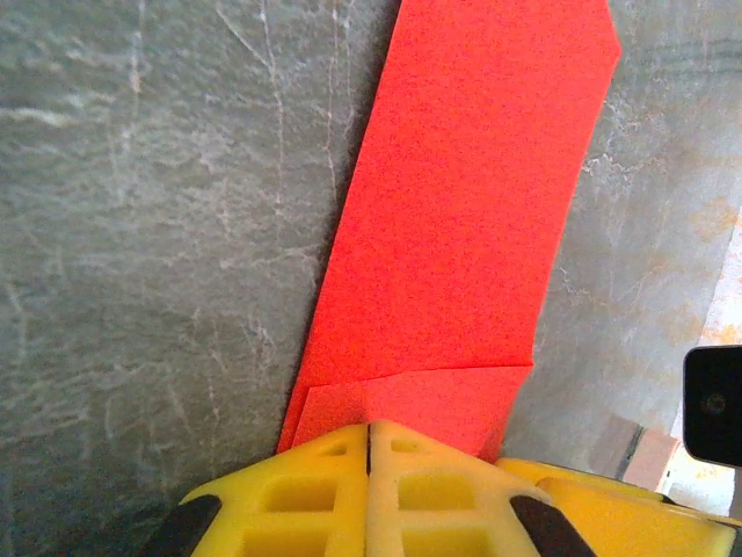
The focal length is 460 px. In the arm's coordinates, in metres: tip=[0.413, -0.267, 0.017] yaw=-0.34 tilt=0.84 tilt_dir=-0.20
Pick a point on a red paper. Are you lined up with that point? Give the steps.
Red paper: pixel (493, 86)
Where the gripper would land if it went straight down: (361, 442)
Offset right in the image ≈ 0.040 m
Offset up in the image ≈ 0.069 m
Image right, in the arm's axes = (cos(yaw), sin(yaw)) = (cos(-0.34), sin(-0.34)) = (0.943, -0.333)
Image up, in the arm's axes = (-sin(yaw), cos(yaw)) = (0.333, 0.943)
Move = offset right · image right + offset up · image up = 0.040 · (0.943, -0.333) + 0.069 · (0.333, 0.943) = (0.061, 0.052) m
Goal = tip + move = (0.413, -0.267) + (0.061, 0.052) = (0.474, -0.215) m
Distance to move = √(0.061² + 0.052²) = 0.080 m
Lined up (within 0.02 m)? 0.080 ≥ 0.02, so no
